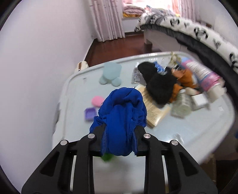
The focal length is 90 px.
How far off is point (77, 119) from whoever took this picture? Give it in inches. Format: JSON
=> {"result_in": 9.3}
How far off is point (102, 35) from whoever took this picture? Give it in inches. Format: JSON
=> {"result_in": 61.0}
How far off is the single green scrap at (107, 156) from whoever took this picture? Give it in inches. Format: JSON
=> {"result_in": 5.9}
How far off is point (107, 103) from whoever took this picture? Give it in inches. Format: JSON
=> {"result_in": 4.6}
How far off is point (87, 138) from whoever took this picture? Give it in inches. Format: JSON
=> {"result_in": 2.9}
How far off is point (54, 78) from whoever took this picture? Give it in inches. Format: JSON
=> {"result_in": 19.1}
